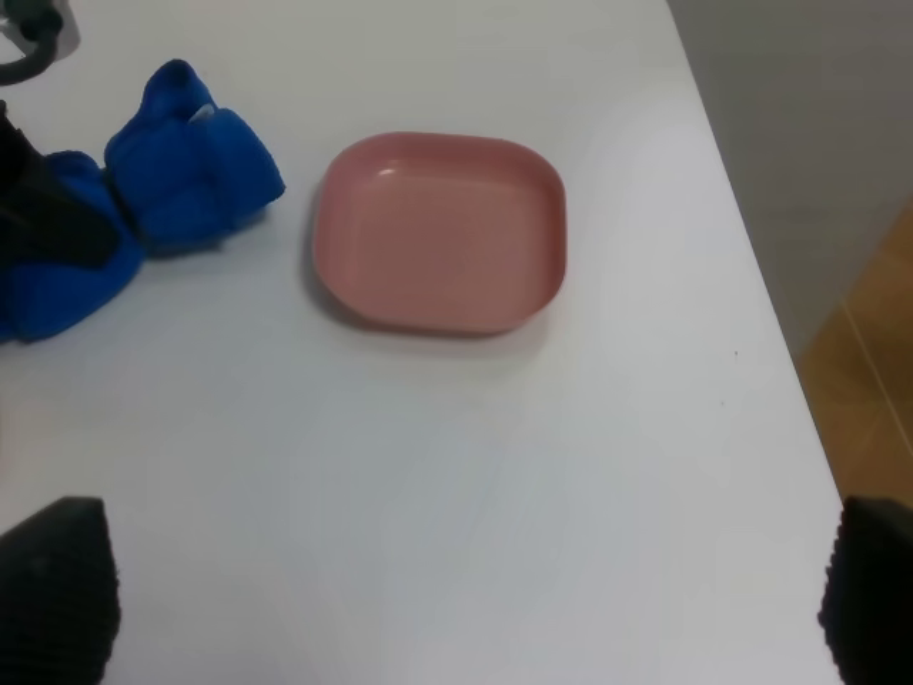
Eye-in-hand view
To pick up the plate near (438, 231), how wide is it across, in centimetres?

~14.6cm

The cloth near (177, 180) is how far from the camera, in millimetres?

~450mm

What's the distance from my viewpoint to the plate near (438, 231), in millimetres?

~517mm

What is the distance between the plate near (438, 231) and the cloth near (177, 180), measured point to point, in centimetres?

~15.0cm

